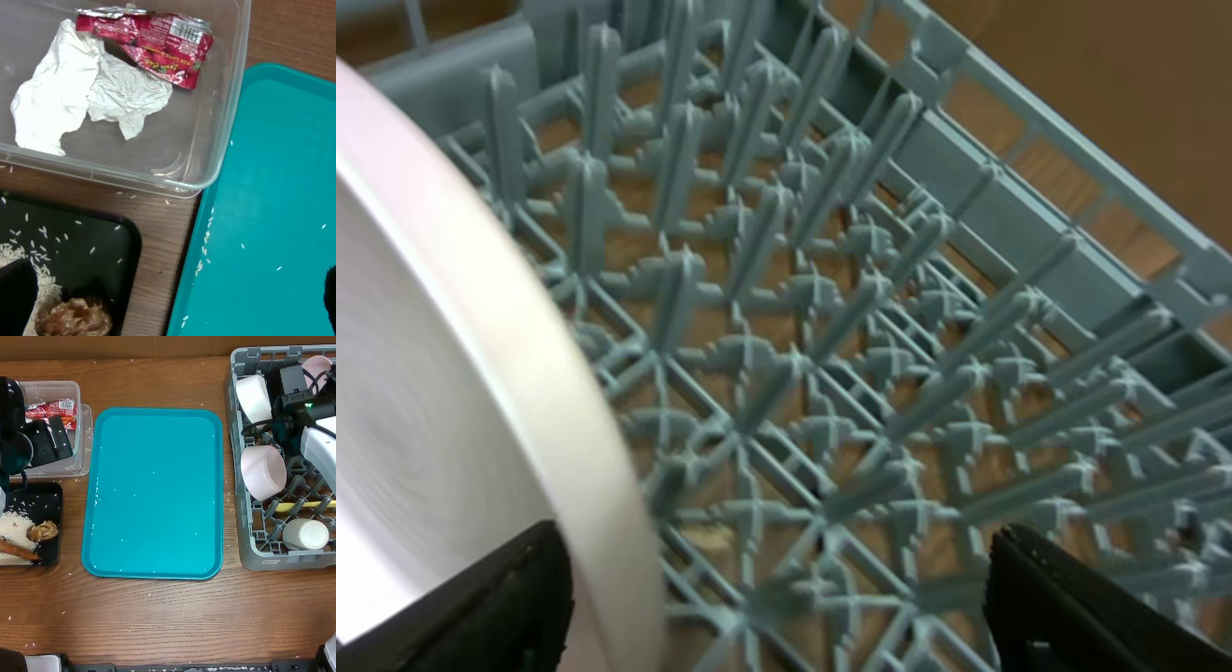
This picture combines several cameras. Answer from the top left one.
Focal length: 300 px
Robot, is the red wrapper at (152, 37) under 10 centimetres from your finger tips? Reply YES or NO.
NO.

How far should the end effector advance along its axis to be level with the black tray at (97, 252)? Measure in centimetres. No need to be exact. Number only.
17

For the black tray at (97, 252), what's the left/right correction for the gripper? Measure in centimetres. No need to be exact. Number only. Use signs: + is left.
+8

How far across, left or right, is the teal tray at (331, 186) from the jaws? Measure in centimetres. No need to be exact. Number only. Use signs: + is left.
-18

